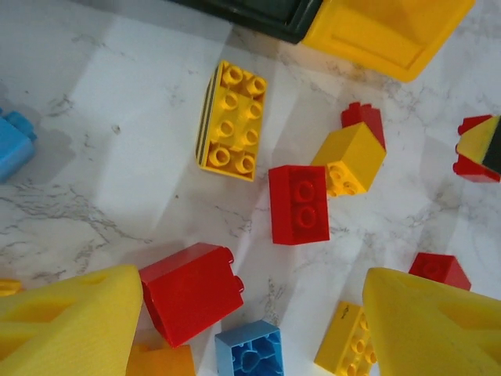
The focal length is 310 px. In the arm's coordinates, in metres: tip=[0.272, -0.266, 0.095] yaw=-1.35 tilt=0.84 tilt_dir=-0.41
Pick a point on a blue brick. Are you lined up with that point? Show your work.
Blue brick: at (12, 144)
Where the gripper would land if it went straight down: (189, 264)
Gap right in the picture ≈ -0.070 m
Gap up in the picture ≈ 0.046 m
Picture right, in the arm's axes = (cos(yaw), sin(yaw)) = (cos(-1.35), sin(-1.35)) = (0.219, -0.976)
Picture up, in the arm's axes = (-sin(yaw), cos(yaw)) = (0.976, 0.219)
Move = gap right × picture right + gap up × picture up = -0.070 × (0.219, -0.976) + 0.046 × (0.976, 0.219) = (0.030, 0.078) m
Target = tip + move = (0.272, -0.266) + (0.030, 0.078) = (0.302, -0.188) m
Length of the move = √(0.030² + 0.078²) = 0.084 m
Lined up (within 0.02 m)? 0.084 ≥ 0.02, so no
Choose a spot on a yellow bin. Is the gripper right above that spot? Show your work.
Yellow bin: at (384, 31)
Where the gripper would land if it went straight down: (189, 264)
Gap right in the picture ≈ 0.129 m
Gap up in the picture ≈ 0.153 m
Picture right, in the arm's axes = (cos(yaw), sin(yaw)) = (cos(-1.35), sin(-1.35)) = (0.219, -0.976)
Picture up, in the arm's axes = (-sin(yaw), cos(yaw)) = (0.976, 0.219)
Move = gap right × picture right + gap up × picture up = 0.129 × (0.219, -0.976) + 0.153 × (0.976, 0.219) = (0.178, -0.092) m
Target = tip + move = (0.272, -0.266) + (0.178, -0.092) = (0.450, -0.358) m
Length of the move = √(0.178² + (-0.092)²) = 0.200 m
Lined up (within 0.02 m)? 0.200 ≥ 0.02, so no
